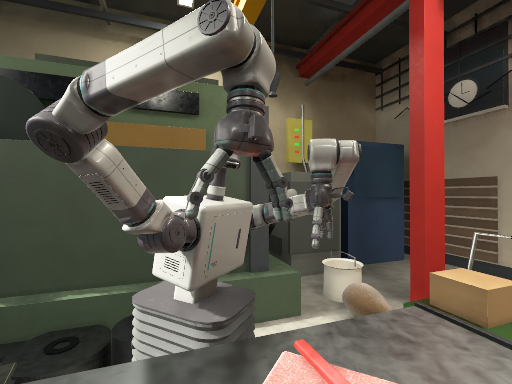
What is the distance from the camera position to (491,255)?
3.951 metres

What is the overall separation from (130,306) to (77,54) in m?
4.206

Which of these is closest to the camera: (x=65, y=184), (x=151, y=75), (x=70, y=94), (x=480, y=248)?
(x=151, y=75)

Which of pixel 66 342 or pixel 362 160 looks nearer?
pixel 66 342

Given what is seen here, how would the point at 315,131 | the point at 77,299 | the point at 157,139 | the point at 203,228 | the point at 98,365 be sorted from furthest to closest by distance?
the point at 315,131
the point at 157,139
the point at 77,299
the point at 98,365
the point at 203,228

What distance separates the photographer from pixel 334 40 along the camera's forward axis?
4.226 meters

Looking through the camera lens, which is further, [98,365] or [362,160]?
[362,160]

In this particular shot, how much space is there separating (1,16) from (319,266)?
6137 millimetres

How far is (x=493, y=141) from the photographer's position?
12.944 feet

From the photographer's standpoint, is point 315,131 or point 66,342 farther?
point 315,131

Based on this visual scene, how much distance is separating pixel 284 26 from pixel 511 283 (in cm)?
498.5

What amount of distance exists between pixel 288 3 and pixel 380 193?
3.590 m

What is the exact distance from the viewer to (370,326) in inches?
31.59

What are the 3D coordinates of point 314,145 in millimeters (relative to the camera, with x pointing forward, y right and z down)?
(671, 154, -122)

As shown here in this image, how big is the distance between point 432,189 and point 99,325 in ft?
11.178

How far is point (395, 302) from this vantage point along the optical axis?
2.967 m

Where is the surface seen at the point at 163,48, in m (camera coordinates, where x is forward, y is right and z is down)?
(0.344, -0.125, -0.194)

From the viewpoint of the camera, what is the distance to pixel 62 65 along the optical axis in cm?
231.3

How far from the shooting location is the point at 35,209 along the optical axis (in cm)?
207.8

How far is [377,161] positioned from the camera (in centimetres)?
457.6

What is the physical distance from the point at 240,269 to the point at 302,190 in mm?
1718

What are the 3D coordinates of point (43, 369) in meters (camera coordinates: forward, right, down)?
(1.521, -1.268, 1.059)

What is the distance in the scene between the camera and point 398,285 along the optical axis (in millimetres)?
3514
